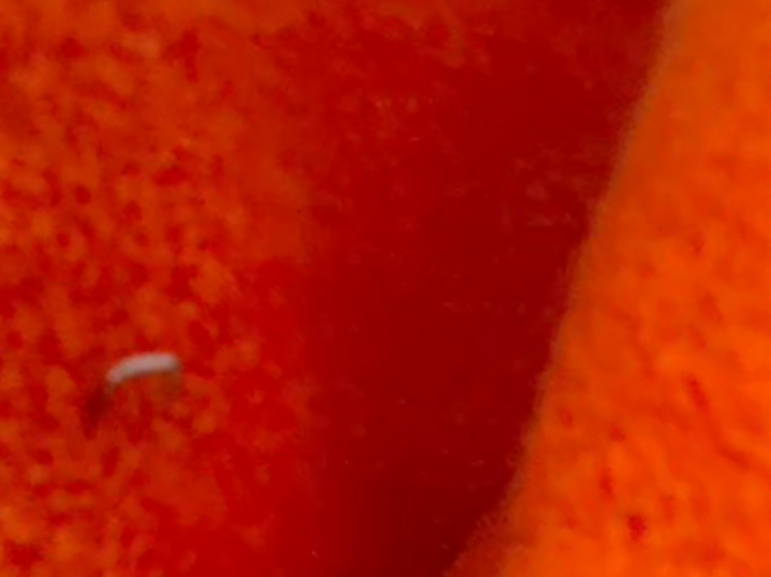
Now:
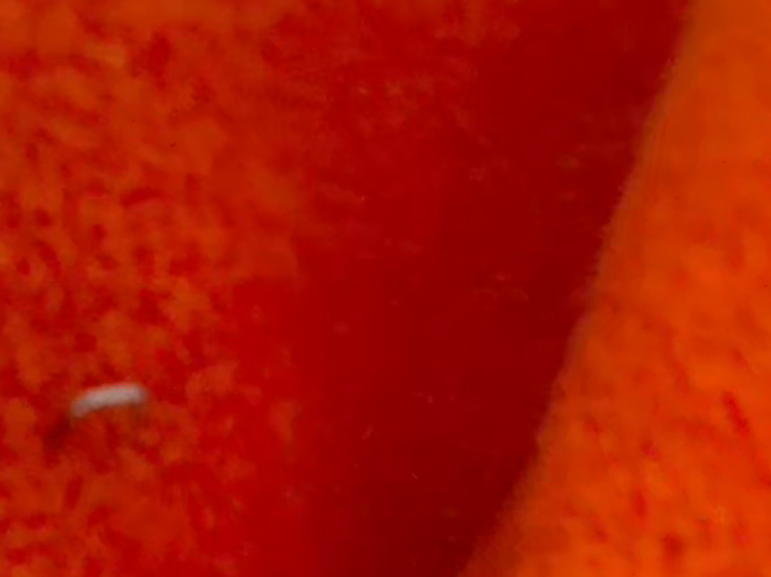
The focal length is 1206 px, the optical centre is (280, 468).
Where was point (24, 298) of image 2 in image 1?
moved
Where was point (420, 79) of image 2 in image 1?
moved
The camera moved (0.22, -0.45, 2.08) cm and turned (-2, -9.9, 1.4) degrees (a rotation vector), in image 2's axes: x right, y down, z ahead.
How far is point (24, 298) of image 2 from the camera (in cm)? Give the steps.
Same point in image 1: it moved, so can't triangulate
Depth: about 6.3 cm
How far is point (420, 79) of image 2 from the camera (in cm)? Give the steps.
Same point in image 1: it moved, so can't triangulate
Depth: about 7.1 cm
